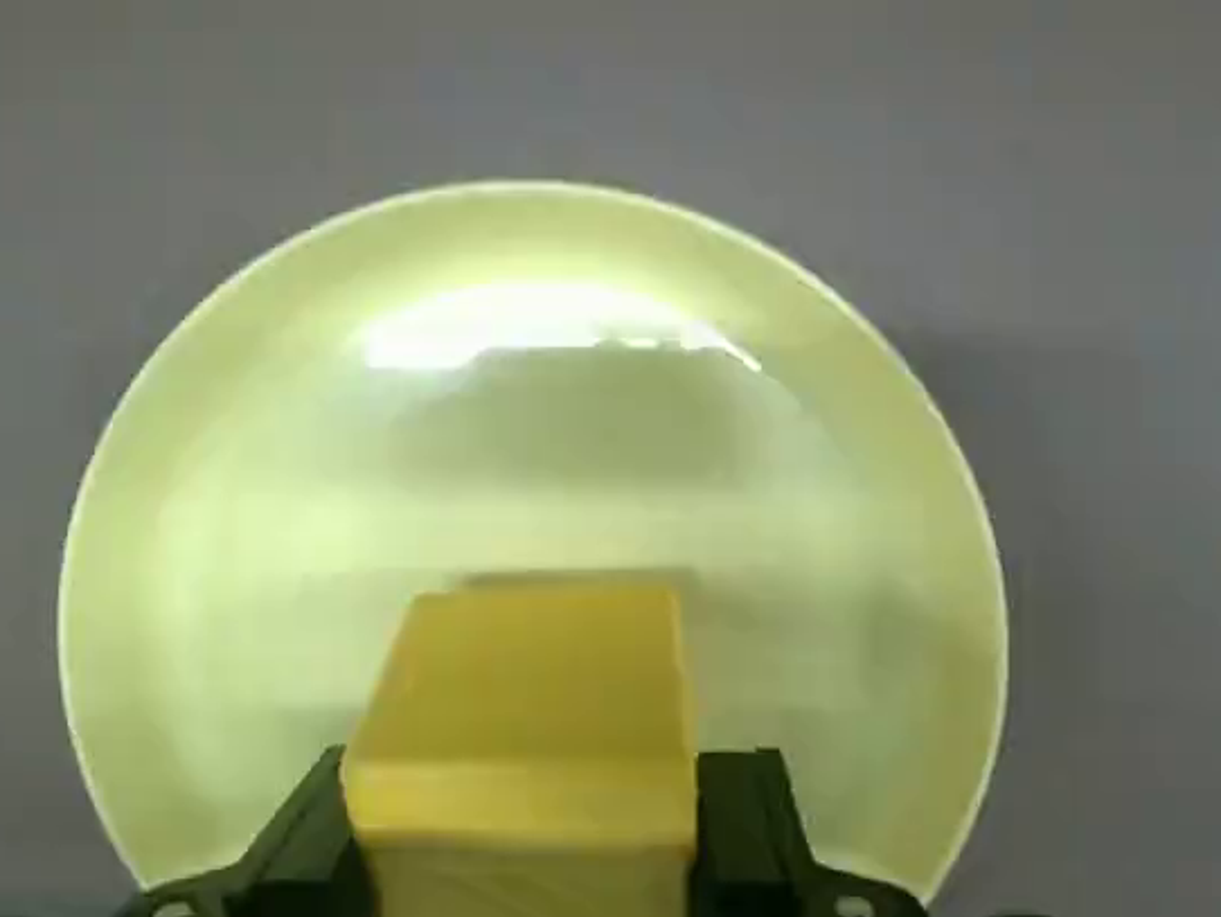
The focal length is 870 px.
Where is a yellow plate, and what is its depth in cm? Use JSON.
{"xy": [496, 377], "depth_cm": 17.2}
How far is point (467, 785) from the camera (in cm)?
11.3
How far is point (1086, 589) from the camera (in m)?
0.182
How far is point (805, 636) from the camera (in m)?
0.180
